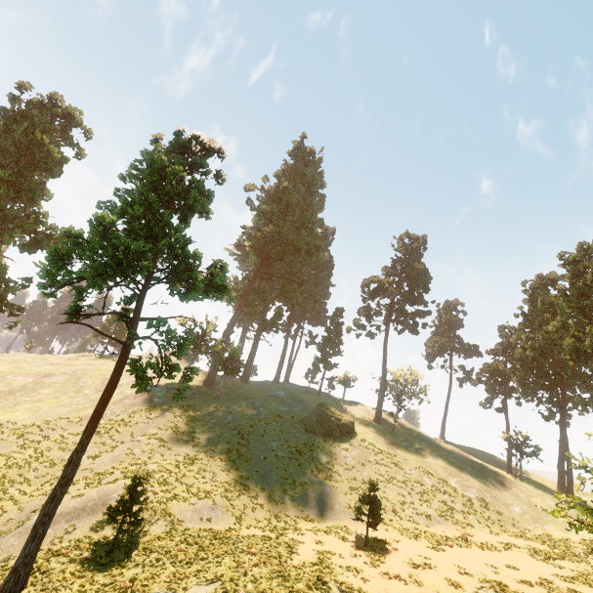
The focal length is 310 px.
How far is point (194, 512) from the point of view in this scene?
63.9 ft

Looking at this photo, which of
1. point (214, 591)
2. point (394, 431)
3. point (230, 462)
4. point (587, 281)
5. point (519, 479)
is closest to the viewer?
point (214, 591)

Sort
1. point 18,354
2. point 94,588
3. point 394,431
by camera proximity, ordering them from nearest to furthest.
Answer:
point 94,588
point 394,431
point 18,354

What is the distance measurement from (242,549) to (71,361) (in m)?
48.0

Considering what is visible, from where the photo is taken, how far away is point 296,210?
174 ft

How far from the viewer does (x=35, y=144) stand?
95.2ft

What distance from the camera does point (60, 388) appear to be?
126 feet

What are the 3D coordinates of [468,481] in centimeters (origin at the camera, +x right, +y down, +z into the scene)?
(1792, 1921, 3281)

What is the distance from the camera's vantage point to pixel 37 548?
13.2 meters

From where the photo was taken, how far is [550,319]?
138 feet

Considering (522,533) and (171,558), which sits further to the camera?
(522,533)

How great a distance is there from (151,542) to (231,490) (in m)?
6.72

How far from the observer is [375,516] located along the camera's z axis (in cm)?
1951

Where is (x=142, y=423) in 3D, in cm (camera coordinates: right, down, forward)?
(-1533, 1260, 3121)

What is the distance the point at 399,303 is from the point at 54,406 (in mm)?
51671

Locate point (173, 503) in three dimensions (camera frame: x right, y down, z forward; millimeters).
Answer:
(-7789, 13099, 19942)

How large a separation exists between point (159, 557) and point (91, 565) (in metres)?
2.88

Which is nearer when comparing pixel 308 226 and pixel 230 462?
pixel 230 462

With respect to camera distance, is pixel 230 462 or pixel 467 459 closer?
pixel 230 462

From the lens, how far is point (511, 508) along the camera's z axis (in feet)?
101

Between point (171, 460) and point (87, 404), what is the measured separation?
626 inches

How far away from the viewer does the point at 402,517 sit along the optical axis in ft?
82.4

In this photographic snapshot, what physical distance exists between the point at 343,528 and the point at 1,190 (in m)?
36.5
